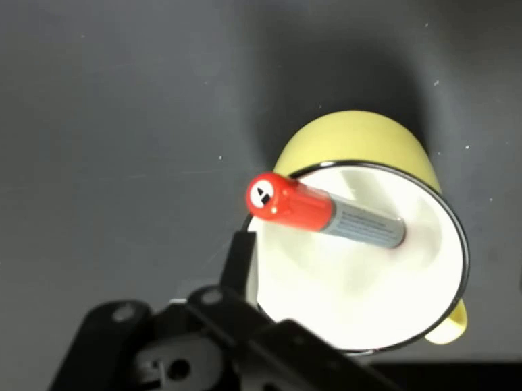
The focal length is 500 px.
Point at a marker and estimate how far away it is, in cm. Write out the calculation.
Location: (294, 204)
Edges: (319, 232), (332, 195)
Apparent size = √((332 − 319)² + (232 − 195)²) = 39 px
True size ≈ 1.5 cm
Distance = focal length × true size ÷ apparent size = 500 × 1.5 ÷ 39 = 19.2 cm
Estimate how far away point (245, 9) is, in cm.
24.8
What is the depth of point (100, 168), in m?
0.30
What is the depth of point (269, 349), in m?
0.09
